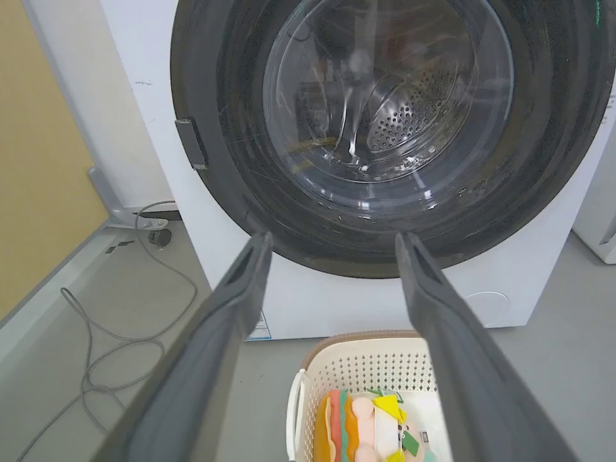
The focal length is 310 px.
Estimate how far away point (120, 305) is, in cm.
80.3
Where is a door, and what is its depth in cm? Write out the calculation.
Position in the image: (221, 96)
Edge pixels: (181, 139), (593, 139)
Size in pixels = 593 - 181 = 412 px
Physical size ≈ 48.2 cm
Depth = focal length * physical size / size in pixels = 310 * 48.2 / 412 = 36.3 cm
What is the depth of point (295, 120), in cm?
41.4
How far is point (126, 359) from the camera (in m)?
0.67
